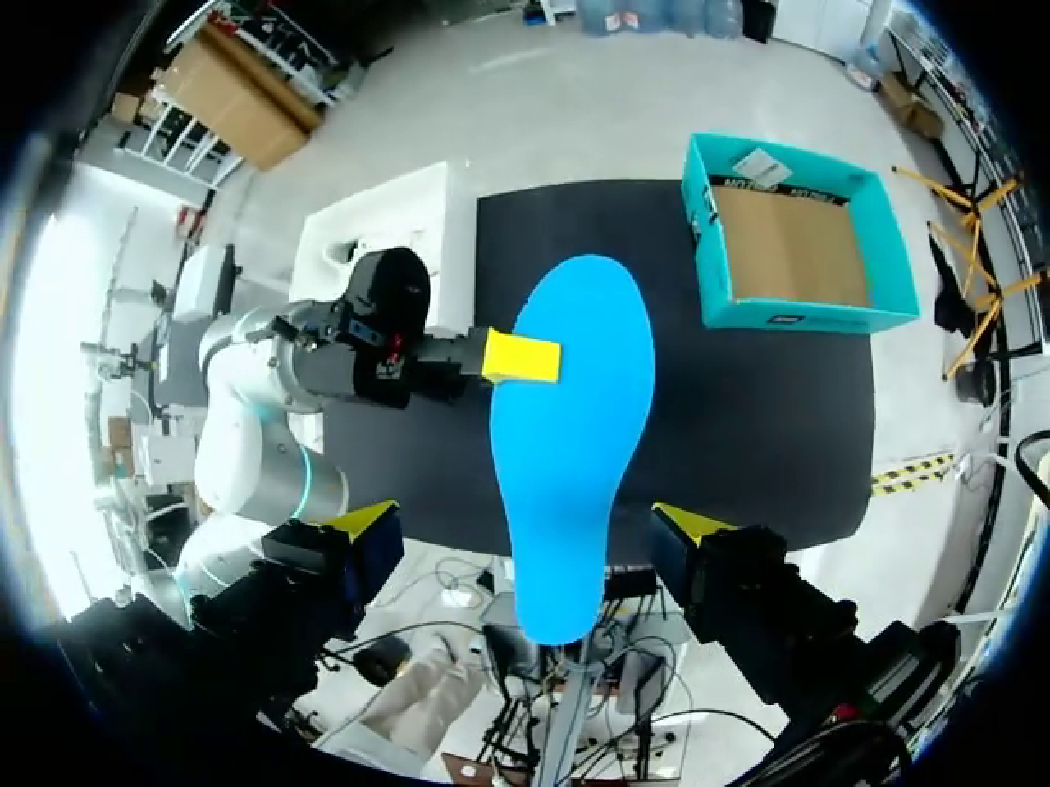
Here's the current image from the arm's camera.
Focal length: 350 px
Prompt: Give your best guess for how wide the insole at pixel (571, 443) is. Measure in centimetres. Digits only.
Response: 8

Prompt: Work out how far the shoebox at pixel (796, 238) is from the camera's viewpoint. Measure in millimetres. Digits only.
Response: 462

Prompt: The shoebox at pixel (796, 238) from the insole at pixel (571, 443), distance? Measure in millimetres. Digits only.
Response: 637

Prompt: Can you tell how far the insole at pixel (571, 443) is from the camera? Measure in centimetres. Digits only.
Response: 18

